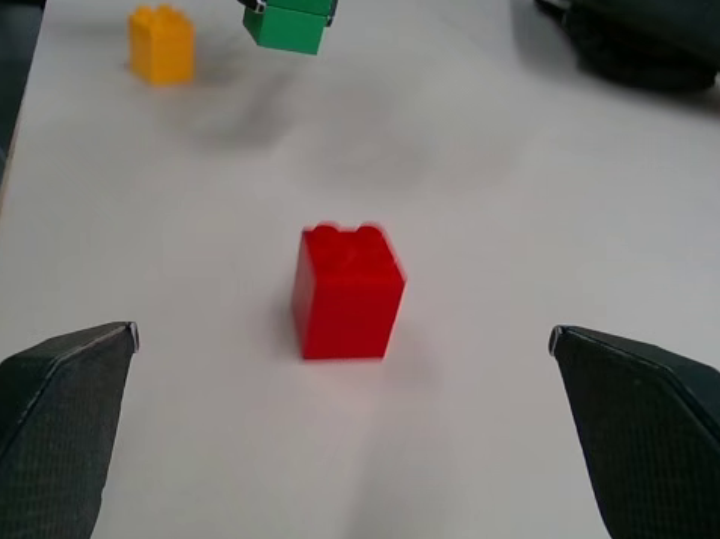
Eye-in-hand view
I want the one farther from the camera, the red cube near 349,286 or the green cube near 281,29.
The green cube
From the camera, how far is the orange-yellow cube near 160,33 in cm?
~36.1 cm
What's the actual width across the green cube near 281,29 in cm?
~1.8 cm
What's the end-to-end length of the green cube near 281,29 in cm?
~4.0 cm
